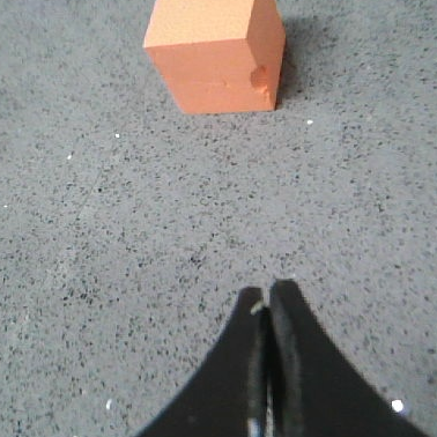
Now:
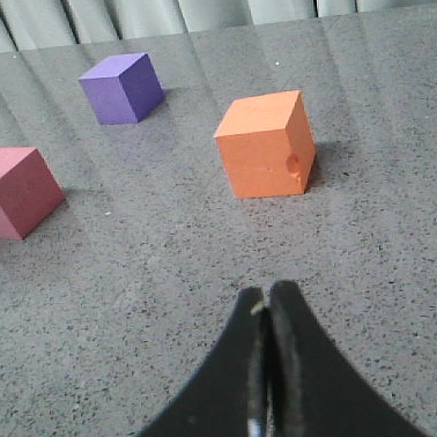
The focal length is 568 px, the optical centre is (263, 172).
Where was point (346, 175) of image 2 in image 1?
[329, 79]
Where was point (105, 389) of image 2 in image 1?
[49, 413]
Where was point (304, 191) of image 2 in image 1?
[275, 106]
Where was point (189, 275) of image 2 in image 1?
[135, 241]
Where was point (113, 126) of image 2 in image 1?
out of view
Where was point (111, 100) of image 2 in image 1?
out of view
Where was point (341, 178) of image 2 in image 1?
[323, 85]
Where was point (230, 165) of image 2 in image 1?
[173, 79]
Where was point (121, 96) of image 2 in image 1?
out of view
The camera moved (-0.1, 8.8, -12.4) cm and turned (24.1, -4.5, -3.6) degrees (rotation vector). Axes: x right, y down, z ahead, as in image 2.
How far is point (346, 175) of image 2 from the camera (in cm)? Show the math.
Match in image 1: (329, 79)
Lens distortion: small
With the camera's turn undone = (329, 79) rotated by (-24.1, 4.5, 3.6) degrees = (376, 328)
Disparity in y = 328 - 175 = 153 px
Pixels from centre = 328 - 172 = 156 px
Depth = (focal length * move down - pixels from centre * move ahead) / disparity = (568 * 8.8 - 156 * (-12.4)) / 153 = (4998.4 - (-1934.4)) / 153 = 6932.8 / 153 = 45.3 cm
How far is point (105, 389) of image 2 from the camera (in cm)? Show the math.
Match in image 1: (49, 413)
Lens distortion: small
With the camera's turn undone = (49, 413) rotated by (-24.1, 4.5, 3.6) degrees = (9, 746)
Disparity in y = 746 - 389 = 357 px
Pixels from centre = 746 - 172 = 574 px
Depth = (focal length * move down - pixels from centre * move ahead) / disparity = (568 * 8.8 - 574 * (-12.4)) / 357 = (4998.4 - (-7117.6)) / 357 = 12116 / 357 = 33.9 cm
